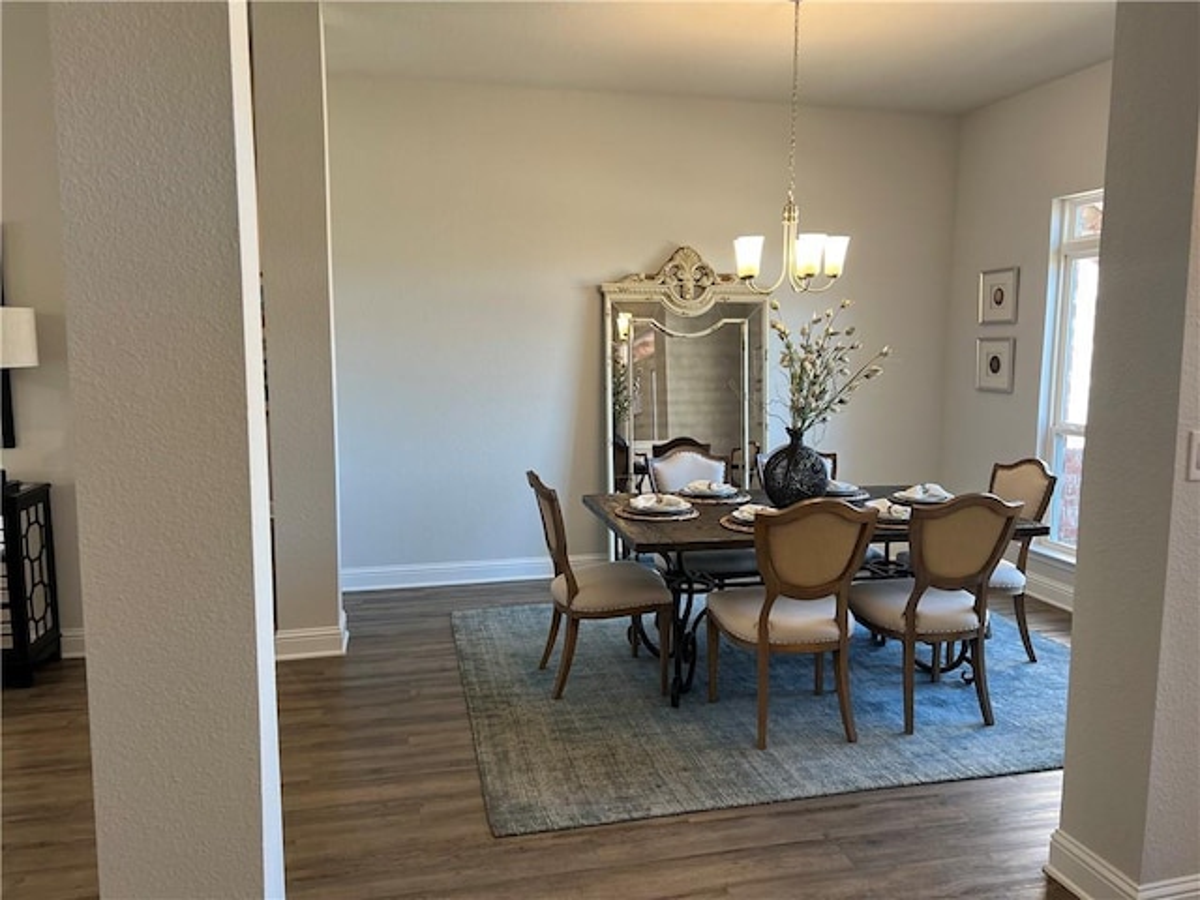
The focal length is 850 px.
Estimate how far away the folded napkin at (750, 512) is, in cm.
356.4
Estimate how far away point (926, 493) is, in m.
3.828
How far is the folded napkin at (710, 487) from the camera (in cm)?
414.5
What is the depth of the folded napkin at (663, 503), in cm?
375.4
